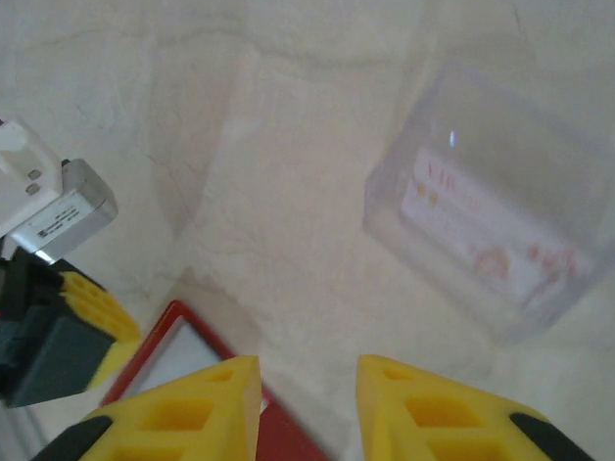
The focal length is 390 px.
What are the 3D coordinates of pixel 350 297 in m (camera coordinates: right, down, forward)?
(0.026, 0.040, 0.235)

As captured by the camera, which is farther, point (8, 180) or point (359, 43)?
point (359, 43)

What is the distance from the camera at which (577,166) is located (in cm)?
20.1

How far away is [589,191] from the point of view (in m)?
0.197

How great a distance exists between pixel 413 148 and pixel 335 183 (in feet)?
0.173

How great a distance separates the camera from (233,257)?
0.270m

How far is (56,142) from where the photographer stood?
0.365 meters

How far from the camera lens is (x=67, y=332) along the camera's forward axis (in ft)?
0.623

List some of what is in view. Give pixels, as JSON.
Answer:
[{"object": "clear plastic rectangle", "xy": [489, 214]}]

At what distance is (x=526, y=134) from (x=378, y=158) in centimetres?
8.2

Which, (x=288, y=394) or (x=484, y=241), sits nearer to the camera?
(x=484, y=241)

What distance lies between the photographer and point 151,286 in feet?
0.963

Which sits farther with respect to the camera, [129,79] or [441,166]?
[129,79]

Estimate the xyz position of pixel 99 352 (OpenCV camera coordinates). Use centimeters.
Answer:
(-11.5, 6.7, 20.9)

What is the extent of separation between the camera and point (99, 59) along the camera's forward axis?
0.360 m

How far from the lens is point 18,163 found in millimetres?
173

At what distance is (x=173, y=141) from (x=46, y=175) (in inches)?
5.76

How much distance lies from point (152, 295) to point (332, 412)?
0.524ft
